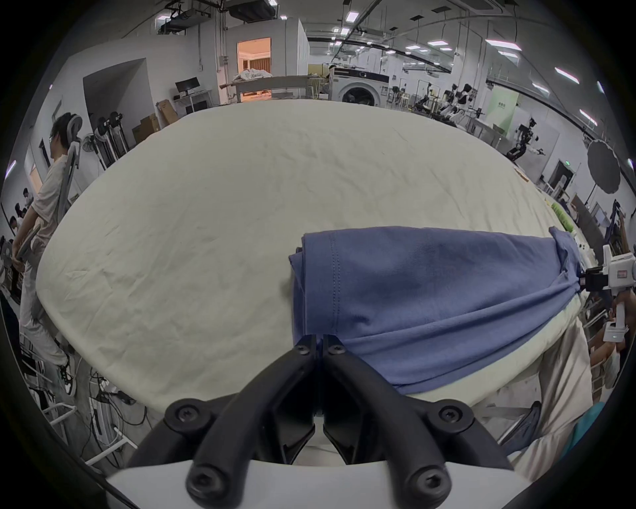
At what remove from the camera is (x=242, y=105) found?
68.8 centimetres

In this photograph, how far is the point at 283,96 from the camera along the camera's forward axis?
470.8cm

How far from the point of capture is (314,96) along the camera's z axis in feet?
14.850

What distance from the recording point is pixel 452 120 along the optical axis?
3058 millimetres
